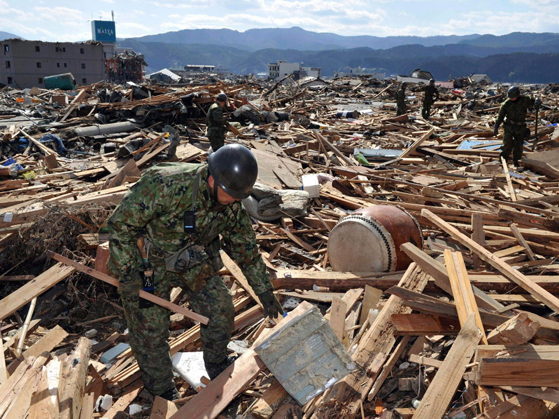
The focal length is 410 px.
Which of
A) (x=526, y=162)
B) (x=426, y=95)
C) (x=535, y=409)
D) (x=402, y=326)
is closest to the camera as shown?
(x=535, y=409)

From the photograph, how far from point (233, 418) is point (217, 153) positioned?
1.96 m

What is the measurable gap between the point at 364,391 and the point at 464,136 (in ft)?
39.3

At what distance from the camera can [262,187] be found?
261 inches

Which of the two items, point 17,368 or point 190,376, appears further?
point 190,376

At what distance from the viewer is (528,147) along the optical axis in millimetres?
11787

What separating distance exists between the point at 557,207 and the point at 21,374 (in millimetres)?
7190

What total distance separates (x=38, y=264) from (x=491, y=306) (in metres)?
5.17

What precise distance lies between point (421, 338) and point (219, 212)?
1931mm

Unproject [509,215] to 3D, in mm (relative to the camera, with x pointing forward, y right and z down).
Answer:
(5597, 3121, 78)

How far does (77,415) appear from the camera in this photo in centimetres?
263

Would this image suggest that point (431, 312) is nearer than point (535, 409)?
No

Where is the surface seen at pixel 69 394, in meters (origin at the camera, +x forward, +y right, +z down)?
(2.65, -1.34, 1.19)

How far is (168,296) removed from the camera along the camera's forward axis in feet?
10.9

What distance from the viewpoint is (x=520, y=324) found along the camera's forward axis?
2.67 m

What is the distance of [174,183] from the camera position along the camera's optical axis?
9.62 feet

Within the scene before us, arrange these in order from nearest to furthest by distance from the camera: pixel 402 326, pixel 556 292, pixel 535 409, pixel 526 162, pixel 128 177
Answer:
pixel 535 409
pixel 402 326
pixel 556 292
pixel 128 177
pixel 526 162

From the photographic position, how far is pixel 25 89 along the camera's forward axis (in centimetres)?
2959

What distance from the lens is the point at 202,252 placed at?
122 inches

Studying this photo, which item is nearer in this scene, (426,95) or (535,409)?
(535,409)

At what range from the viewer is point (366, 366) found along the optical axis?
122 inches

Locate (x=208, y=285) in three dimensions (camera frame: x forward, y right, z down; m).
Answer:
(3.26, -0.56, 0.60)

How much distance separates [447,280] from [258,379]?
6.21 ft
